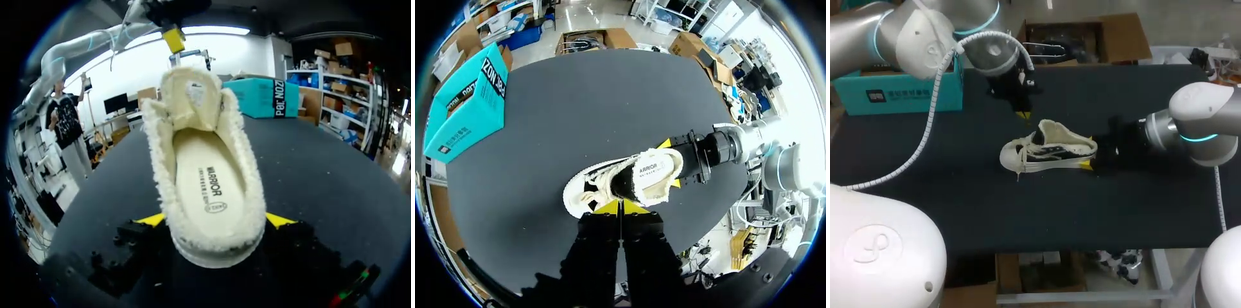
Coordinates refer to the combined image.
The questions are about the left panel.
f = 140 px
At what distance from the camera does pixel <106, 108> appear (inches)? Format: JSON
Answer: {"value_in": 82.6}
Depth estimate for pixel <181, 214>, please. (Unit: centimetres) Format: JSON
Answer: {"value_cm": 6.9}
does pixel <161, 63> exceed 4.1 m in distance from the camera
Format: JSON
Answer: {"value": false}
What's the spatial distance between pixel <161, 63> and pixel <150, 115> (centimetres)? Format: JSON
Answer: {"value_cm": 337.9}
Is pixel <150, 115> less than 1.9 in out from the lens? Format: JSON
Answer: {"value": false}
